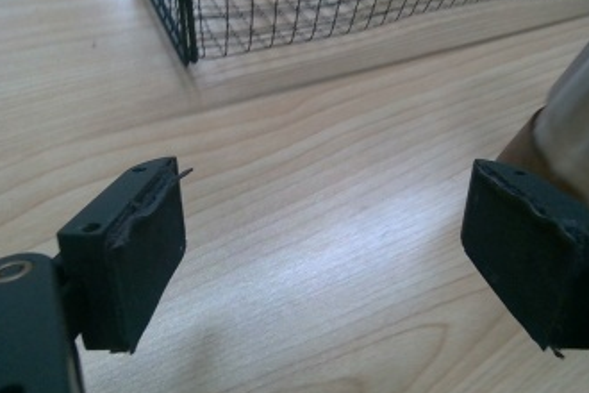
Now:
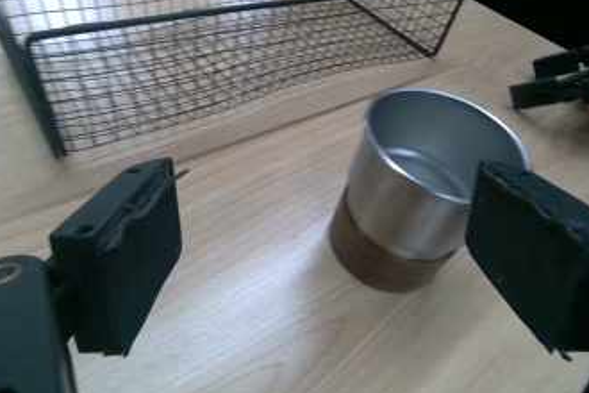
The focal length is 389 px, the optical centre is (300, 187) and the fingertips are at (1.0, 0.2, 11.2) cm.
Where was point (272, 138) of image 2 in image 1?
[414, 67]
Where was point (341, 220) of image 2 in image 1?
[523, 159]
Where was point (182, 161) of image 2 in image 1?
[315, 82]
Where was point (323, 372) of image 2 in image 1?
[499, 342]
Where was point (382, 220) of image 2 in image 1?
out of view
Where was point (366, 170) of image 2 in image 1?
out of view
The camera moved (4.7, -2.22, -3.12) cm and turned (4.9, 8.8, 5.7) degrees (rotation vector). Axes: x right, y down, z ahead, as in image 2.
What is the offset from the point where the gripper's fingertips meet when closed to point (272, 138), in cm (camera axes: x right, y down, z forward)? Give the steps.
In image 1: (414, 67)
Lens distortion: small
Without the rotation = (414, 67) rotated by (-4.9, -8.8, -5.7) degrees = (340, 98)
Parallax in x = 340 - 272 = 68 px
Pixels from centre = 340 - 300 = 40 px
Depth = (focal length · move right - pixels from centre · move ahead) / parallax = (389 · 4.7 - 40 · (-3.12)) / 68 = (1828.3 - (-124.8)) / 68 = 1953.1 / 68 = 28.7 cm
Right of the camera = (x - centre x) · depth / focal length = (272 - 300) · 28.7 / 389 = -2.1 cm
Down from the camera = (y - centre y) · depth / focal length = (138 - 187) · 28.7 / 389 = -3.6 cm
Offset = (right, down, depth) - fingertips = (-2.1, -3.6, 28.7) - (1.0, 0.2, 11.2) = (-3.1, -3.8, 17.5) cm
Is that point where the fingertips would close? no
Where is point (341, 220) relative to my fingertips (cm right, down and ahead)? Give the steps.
In image 1: (523, 159)
Lens distortion: small
Without the rotation = (523, 159) rotated by (-4.9, -8.8, -5.7) degrees = (447, 176)
Parallax in x = 447 - 341 = 106 px
Pixels from centre = 447 - 300 = 147 px
Depth = (focal length · move right - pixels from centre · move ahead) / parallax = (389 · 4.7 - 147 · (-3.12)) / 106 = (1828.3 - (-458.64)) / 106 = 2286.94 / 106 = 21.6 cm
Right of the camera = (x - centre x) · depth / focal length = (341 - 300) · 21.6 / 389 = 2.3 cm
Down from the camera = (y - centre y) · depth / focal length = (220 - 187) · 21.6 / 389 = 1.8 cm
Offset = (right, down, depth) - fingertips = (2.3, 1.8, 21.6) - (1.0, 0.2, 11.2) = (1.3, 1.6, 10.4) cm
Is that point where the fingertips would close? no
